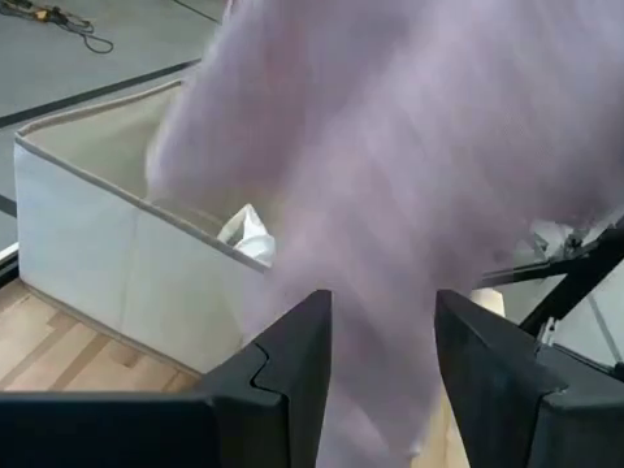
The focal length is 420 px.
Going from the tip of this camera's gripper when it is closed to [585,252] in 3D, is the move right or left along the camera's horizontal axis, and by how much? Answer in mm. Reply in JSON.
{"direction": "right", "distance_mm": 415}

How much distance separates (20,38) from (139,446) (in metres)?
3.795

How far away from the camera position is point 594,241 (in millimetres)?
622

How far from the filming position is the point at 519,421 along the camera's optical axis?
0.063 metres

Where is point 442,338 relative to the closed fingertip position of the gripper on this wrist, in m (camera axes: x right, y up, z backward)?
(0.010, -0.004, 0.012)

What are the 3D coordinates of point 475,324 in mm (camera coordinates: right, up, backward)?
(33, -18, -81)

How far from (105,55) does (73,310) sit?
130.94 inches

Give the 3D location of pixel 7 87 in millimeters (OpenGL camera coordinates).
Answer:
(-1695, 818, -2504)

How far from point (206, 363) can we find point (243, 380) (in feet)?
1.597

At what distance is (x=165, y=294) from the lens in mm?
474

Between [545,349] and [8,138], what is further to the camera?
[8,138]

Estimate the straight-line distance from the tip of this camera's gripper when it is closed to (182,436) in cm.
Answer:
7.9

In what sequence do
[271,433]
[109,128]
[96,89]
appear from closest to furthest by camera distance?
[271,433]
[109,128]
[96,89]

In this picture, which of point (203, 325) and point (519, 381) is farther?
point (203, 325)

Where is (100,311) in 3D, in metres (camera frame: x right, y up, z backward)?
(-0.249, -0.092, -0.522)

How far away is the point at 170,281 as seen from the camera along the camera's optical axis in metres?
0.462

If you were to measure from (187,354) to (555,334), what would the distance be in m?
0.608

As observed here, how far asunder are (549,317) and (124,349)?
664mm

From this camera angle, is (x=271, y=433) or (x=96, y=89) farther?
(x=96, y=89)

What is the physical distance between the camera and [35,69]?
2.762m

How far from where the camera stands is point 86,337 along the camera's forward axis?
1.691 ft

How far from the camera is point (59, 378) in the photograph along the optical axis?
1.541 feet

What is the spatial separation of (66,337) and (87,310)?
0.037 m

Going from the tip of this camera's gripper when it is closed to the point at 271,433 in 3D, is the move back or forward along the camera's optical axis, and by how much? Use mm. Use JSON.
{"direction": "back", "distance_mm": 57}

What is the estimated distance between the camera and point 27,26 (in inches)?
125.69

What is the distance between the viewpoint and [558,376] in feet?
0.196

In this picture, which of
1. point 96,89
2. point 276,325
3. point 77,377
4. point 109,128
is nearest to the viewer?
point 276,325
